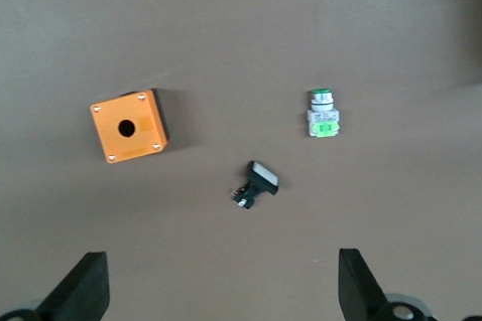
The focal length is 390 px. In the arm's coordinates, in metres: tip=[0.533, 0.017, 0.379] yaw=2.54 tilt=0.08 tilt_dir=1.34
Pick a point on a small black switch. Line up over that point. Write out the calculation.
Small black switch: at (257, 183)
Spot straight below the gripper: (234, 111)
Gap right in the picture ≈ 0.030 m
Gap up in the picture ≈ -0.096 m
Picture right, in the arm's axes = (cos(yaw), sin(yaw)) = (cos(2.54), sin(2.54)) = (-0.824, 0.566)
Picture up, in the arm's axes = (-sin(yaw), cos(yaw)) = (-0.566, -0.824)
Move = gap right × picture right + gap up × picture up = 0.030 × (-0.824, 0.566) + (-0.096) × (-0.566, -0.824) = (0.030, 0.096) m
Target = tip + move = (0.533, 0.017) + (0.030, 0.096) = (0.563, 0.113) m
Distance to move = √(0.030² + 0.096²) = 0.101 m
Lined up before the move (within 0.02 m)? 0.101 ≥ 0.02, so no
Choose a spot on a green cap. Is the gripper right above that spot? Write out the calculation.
Green cap: at (322, 114)
Spot straight below the gripper: (234, 111)
Gap right in the picture ≈ 0.118 m
Gap up in the picture ≈ -0.003 m
Picture right, in the arm's axes = (cos(yaw), sin(yaw)) = (cos(2.54), sin(2.54)) = (-0.824, 0.566)
Picture up, in the arm's axes = (-sin(yaw), cos(yaw)) = (-0.566, -0.824)
Move = gap right × picture right + gap up × picture up = 0.118 × (-0.824, 0.566) + (-0.003) × (-0.566, -0.824) = (-0.096, 0.069) m
Target = tip + move = (0.533, 0.017) + (-0.096, 0.069) = (0.437, 0.086) m
Distance to move = √((-0.096)² + 0.069²) = 0.118 m
Lined up (within 0.02 m)? 0.118 ≥ 0.02, so no
